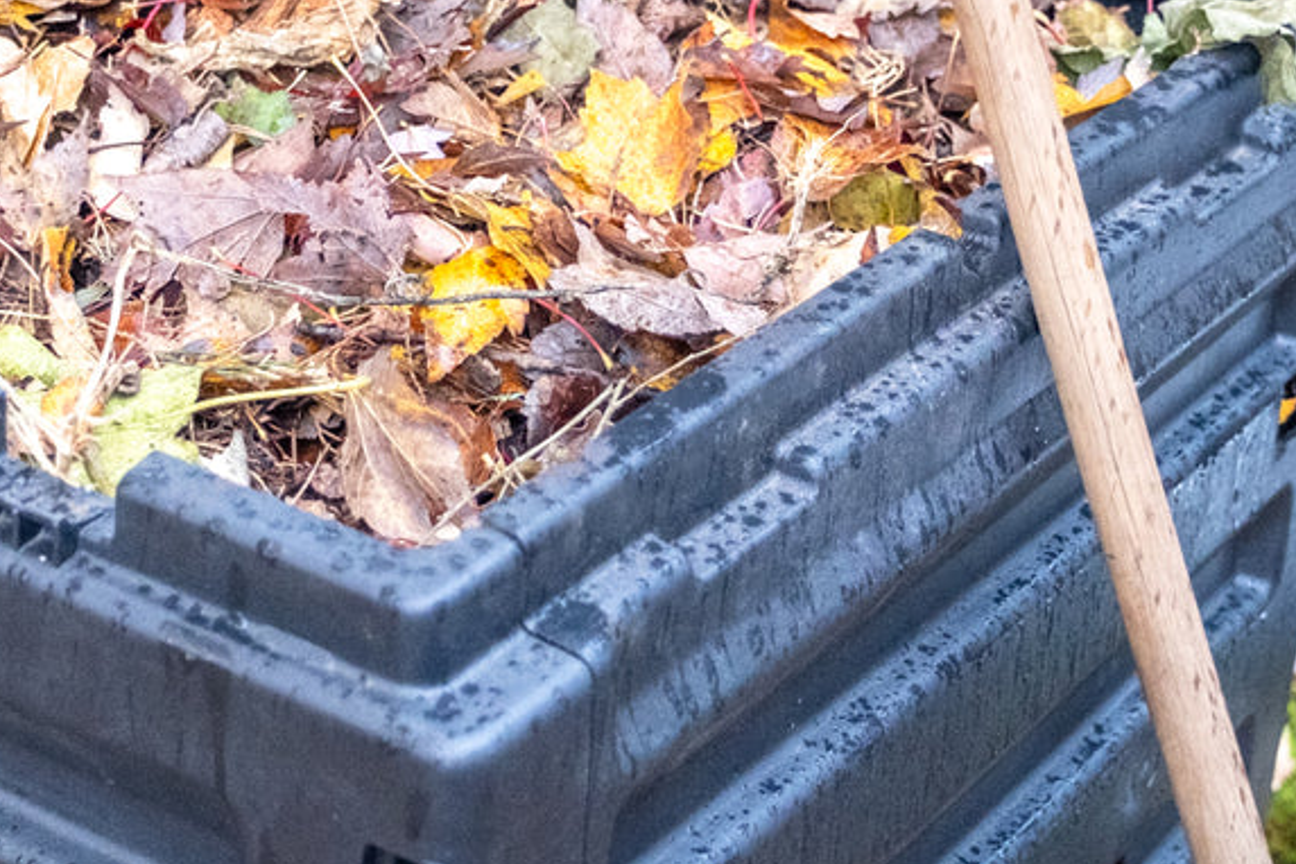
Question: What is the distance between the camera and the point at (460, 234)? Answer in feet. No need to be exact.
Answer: 5 ft

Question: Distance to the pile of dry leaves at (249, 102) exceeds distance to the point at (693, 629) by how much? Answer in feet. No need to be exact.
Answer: 1 ft

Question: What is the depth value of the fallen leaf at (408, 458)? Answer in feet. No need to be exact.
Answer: 4 ft

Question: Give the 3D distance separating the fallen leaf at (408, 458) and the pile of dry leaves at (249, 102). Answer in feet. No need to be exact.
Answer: 1 ft

